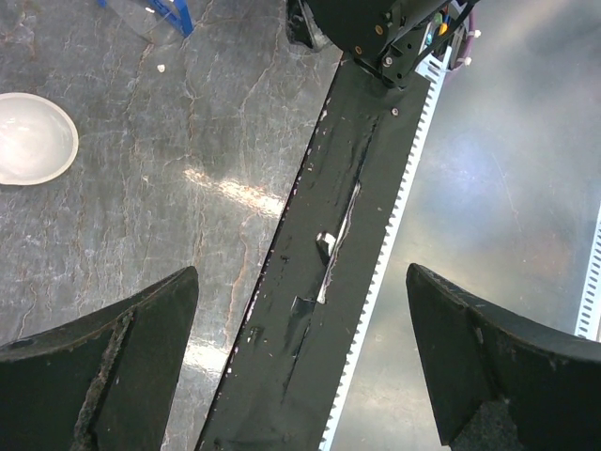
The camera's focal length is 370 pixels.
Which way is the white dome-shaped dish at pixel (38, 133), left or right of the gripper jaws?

left

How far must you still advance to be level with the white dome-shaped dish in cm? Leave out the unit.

14.3

